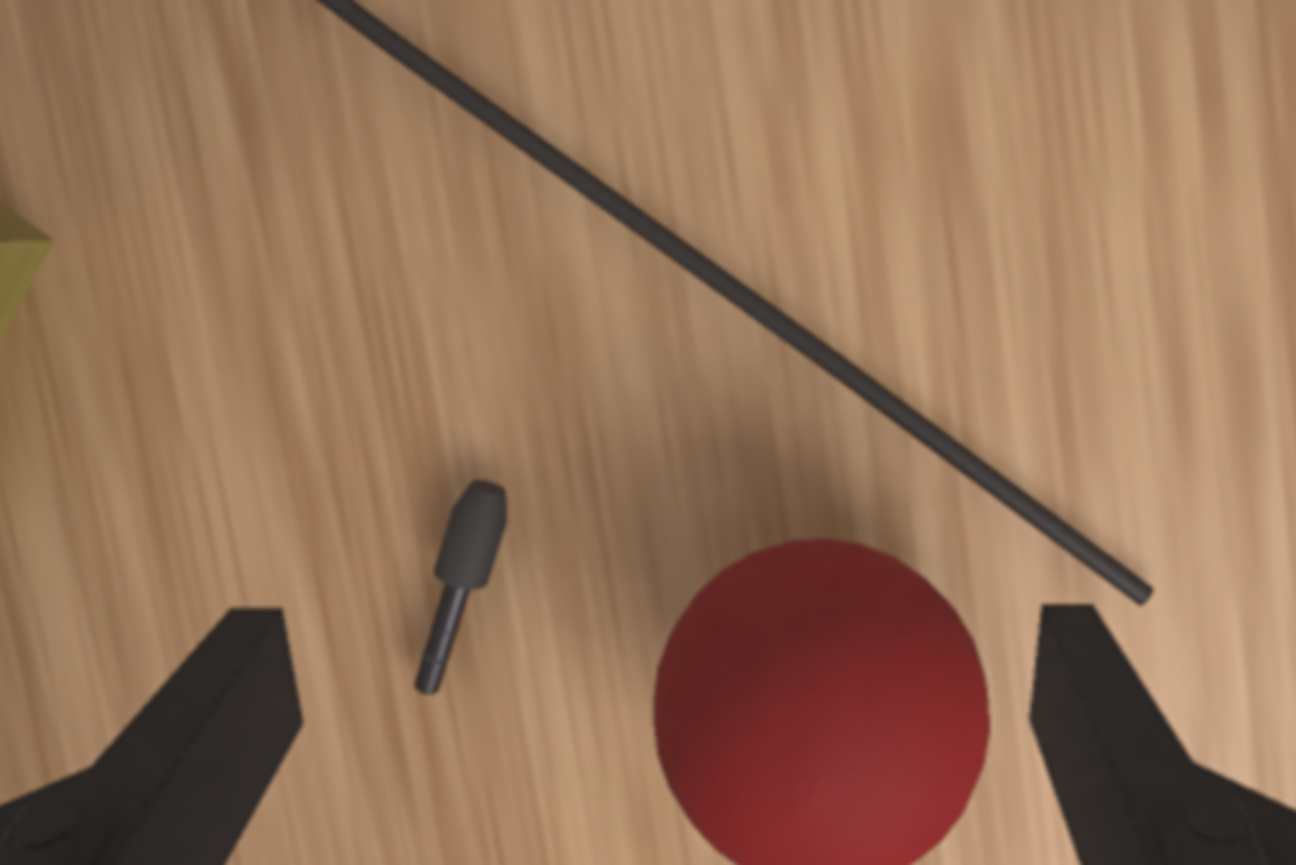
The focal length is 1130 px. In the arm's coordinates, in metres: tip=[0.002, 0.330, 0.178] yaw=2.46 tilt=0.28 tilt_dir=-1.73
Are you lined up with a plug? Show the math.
Plug: at (461, 573)
Where the gripper would land: (785, 447)
Offset right in the picture ≈ -0.072 m
Offset up in the picture ≈ -0.029 m
Picture right, in the arm's axes = (cos(yaw), sin(yaw)) = (cos(2.46), sin(2.46)) = (-0.777, 0.630)
Picture up, in the arm's axes = (-sin(yaw), cos(yaw)) = (-0.630, -0.777)
Move = offset right × picture right + offset up × picture up = -0.072 × (-0.777, 0.630) + (-0.029) × (-0.630, -0.777) = (0.074, -0.023) m
Goal = tip + move = (0.002, 0.330) + (0.074, -0.023) = (0.076, 0.307) m
Distance to move = √(0.074² + (-0.023)²) = 0.077 m
Lined up (within 0.02 m)? 0.077 ≥ 0.02, so no
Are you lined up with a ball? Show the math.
Ball: at (822, 715)
Where the gripper would land: (785, 447)
Offset right in the picture ≈ 0.014 m
Offset up in the picture ≈ -0.033 m
Picture right, in the arm's axes = (cos(yaw), sin(yaw)) = (cos(2.46), sin(2.46)) = (-0.777, 0.630)
Picture up, in the arm's axes = (-sin(yaw), cos(yaw)) = (-0.630, -0.777)
Move = offset right × picture right + offset up × picture up = 0.014 × (-0.777, 0.630) + (-0.033) × (-0.630, -0.777) = (0.010, 0.034) m
Goal = tip + move = (0.002, 0.330) + (0.010, 0.034) = (0.012, 0.364) m
Distance to move = √(0.010² + 0.034²) = 0.035 m
Lined up (within 0.02 m)? 0.035 ≥ 0.02, so no
